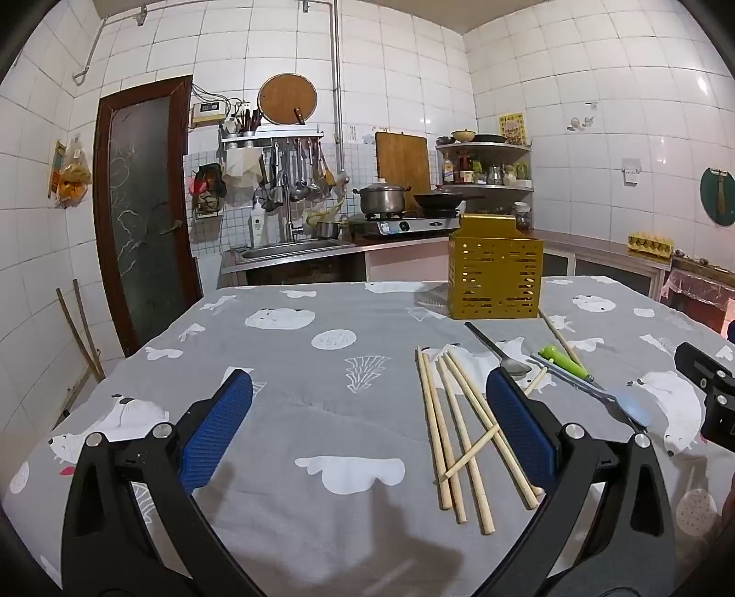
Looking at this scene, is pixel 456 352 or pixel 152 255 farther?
pixel 152 255

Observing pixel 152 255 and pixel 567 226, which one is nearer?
pixel 152 255

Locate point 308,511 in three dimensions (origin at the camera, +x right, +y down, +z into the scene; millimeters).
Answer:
(-38, 143, 142)

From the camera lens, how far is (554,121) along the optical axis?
145.2 centimetres

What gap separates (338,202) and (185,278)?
1.03 metres

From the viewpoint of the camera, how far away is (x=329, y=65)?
142.8cm

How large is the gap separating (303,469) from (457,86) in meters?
2.73

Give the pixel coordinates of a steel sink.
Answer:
(294,248)

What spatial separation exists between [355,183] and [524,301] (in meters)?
1.52

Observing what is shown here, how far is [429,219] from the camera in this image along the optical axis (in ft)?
4.76

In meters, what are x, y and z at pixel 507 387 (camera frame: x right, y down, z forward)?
(0.049, 0.033, 0.087)

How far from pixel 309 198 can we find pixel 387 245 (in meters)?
0.63

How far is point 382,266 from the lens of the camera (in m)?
1.33

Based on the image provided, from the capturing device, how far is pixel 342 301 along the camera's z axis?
0.53m

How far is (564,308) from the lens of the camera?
1.399 ft

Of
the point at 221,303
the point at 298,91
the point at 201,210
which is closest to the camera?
the point at 221,303

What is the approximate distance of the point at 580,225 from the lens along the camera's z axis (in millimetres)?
1534

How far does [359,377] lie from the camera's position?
0.30 meters

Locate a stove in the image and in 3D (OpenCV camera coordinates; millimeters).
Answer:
(409, 225), at (211, -334, 1386)

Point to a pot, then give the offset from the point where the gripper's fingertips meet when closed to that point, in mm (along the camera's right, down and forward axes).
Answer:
(382, 199), offset (81, -522, 1298)

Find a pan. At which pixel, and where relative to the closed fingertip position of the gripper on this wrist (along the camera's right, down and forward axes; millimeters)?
[439,200], offset (426, -579, 1454)
